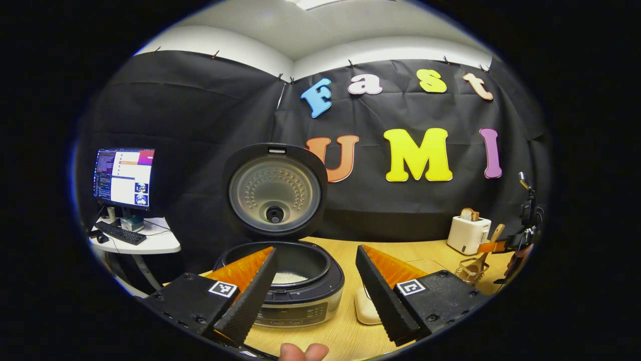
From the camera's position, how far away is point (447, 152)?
54.8cm

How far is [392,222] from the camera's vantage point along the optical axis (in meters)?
0.68

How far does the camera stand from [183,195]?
657mm

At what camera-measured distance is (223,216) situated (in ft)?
2.68

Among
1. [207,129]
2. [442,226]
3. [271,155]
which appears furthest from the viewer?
[207,129]

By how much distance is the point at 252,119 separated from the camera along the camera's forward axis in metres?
0.92

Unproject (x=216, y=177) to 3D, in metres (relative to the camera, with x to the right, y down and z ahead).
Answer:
(-0.603, -0.027, 0.795)

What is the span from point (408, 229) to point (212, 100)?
53.60 inches

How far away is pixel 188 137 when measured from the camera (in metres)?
0.63

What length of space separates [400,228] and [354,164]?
0.43m

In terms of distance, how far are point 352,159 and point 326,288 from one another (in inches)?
27.84

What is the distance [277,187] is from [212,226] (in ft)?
2.51

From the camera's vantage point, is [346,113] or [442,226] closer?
[442,226]

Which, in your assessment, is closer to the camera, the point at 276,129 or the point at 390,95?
the point at 390,95

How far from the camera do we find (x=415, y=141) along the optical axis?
24.82 inches

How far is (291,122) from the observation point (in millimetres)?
998

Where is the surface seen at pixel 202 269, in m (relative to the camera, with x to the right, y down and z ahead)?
(-0.755, 0.648, 0.665)

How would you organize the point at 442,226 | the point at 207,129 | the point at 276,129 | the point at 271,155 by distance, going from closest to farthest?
the point at 271,155 → the point at 442,226 → the point at 207,129 → the point at 276,129

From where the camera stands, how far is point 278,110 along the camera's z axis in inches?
40.99

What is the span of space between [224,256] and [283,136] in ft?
3.02

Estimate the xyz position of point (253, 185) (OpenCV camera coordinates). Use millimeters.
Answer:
(-135, 9, 307)

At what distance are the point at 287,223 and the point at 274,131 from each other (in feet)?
2.85

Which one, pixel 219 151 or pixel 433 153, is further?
pixel 219 151
